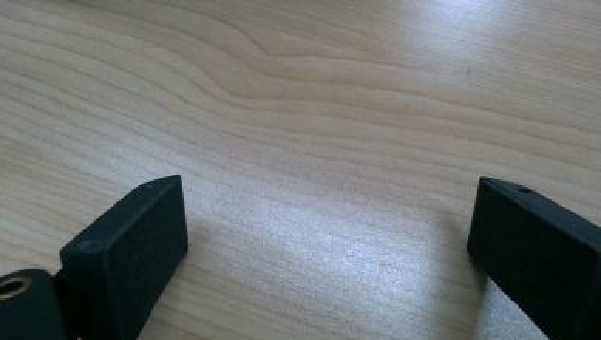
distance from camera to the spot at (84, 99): 15.2 centimeters
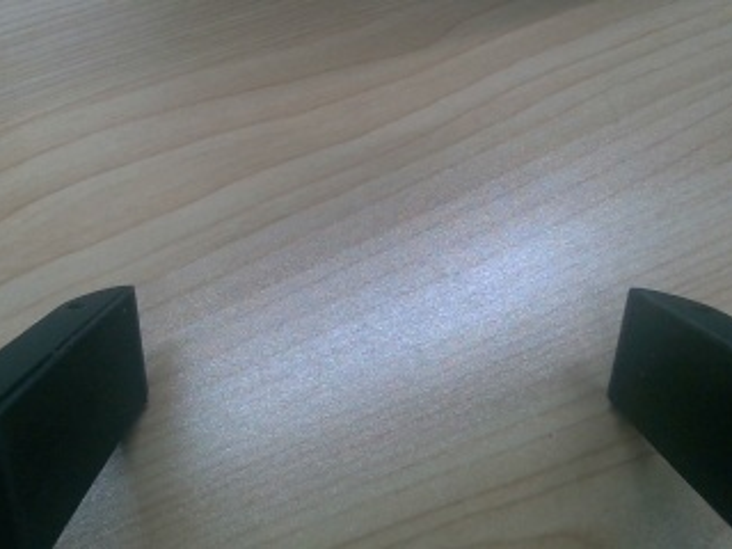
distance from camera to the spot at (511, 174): 16.1 centimeters
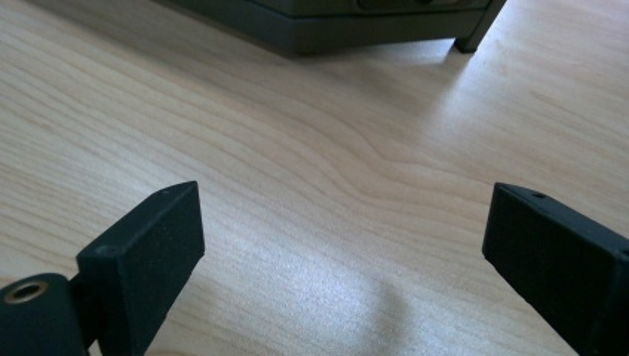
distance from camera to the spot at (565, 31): 24.8 centimeters
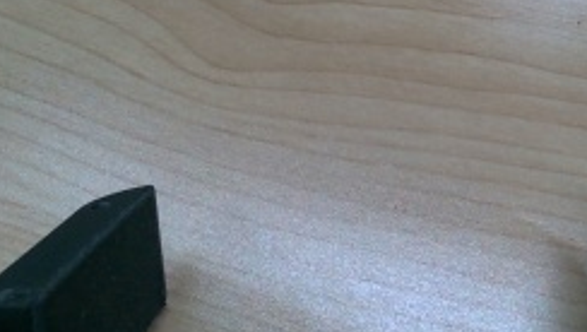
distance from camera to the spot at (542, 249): 12.9 centimeters
